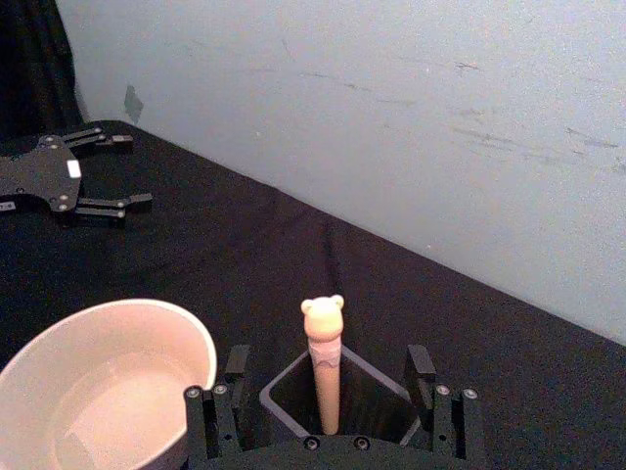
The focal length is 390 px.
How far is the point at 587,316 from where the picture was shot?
1.292 feet

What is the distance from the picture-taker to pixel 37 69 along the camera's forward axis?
766mm

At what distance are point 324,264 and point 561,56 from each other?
29.6 centimetres

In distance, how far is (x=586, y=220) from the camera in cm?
35.7

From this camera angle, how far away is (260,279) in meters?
0.422

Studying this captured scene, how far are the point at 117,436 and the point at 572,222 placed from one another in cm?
42.5

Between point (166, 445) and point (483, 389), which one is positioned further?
point (483, 389)

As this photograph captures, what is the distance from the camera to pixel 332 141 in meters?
0.495

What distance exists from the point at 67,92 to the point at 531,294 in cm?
95.2

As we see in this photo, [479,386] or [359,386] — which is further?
[479,386]

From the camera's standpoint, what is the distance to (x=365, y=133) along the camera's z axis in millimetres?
461

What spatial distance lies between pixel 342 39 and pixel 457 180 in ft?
0.659

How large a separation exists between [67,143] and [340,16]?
0.305m

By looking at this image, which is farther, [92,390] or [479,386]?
[479,386]

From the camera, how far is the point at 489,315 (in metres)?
0.397

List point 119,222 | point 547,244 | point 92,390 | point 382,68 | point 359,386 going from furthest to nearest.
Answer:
point 382,68, point 547,244, point 119,222, point 92,390, point 359,386

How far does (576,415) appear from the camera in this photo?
0.314m

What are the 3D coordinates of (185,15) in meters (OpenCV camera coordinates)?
(-0.182, -0.319, 0.554)

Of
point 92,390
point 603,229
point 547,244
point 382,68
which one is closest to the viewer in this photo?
point 92,390

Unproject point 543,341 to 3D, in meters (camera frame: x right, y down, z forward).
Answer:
(0.228, 0.104, 0.374)

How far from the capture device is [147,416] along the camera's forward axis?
0.278 metres

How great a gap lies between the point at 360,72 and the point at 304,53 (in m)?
0.080

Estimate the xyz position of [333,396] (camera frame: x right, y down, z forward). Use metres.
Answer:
(0.012, 0.087, 0.209)
